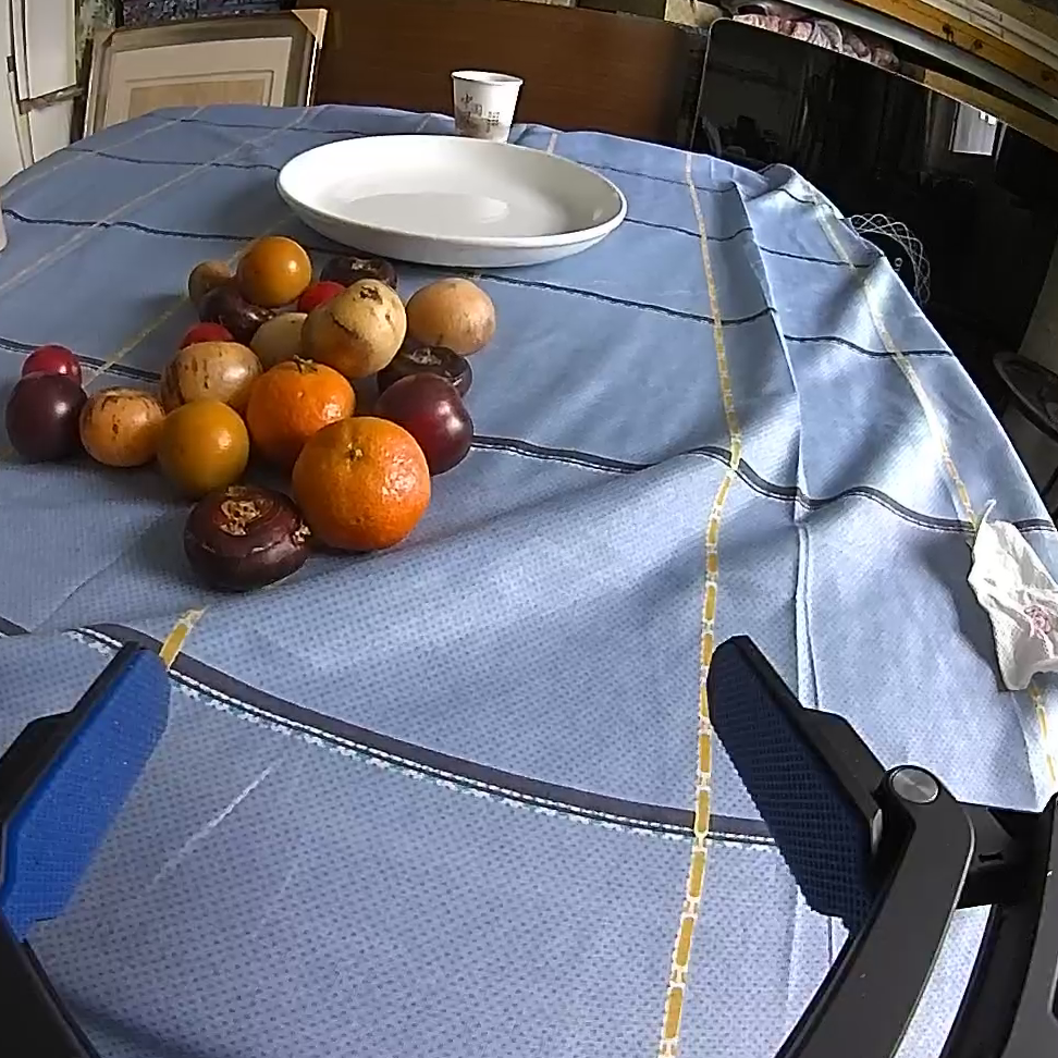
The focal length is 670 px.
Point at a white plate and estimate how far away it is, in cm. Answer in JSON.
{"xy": [470, 204], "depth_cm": 52.2}
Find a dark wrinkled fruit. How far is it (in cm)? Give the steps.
Position in the image: (247, 538)
Endpoints: (190, 564), (298, 510)
Size in the image = √((298 − 190)² + (564 − 510)²) = 121 px
True size ≈ 4.0 cm
Depth = focal length × true size ÷ size in the image = 670 × 4.0 ÷ 121 = 22.1 cm
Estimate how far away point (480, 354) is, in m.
0.351
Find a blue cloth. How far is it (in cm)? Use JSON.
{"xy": [404, 857], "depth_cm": 14.5}
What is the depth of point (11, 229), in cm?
47.1
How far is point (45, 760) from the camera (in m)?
0.069
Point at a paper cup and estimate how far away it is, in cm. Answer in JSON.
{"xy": [482, 95], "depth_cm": 60.9}
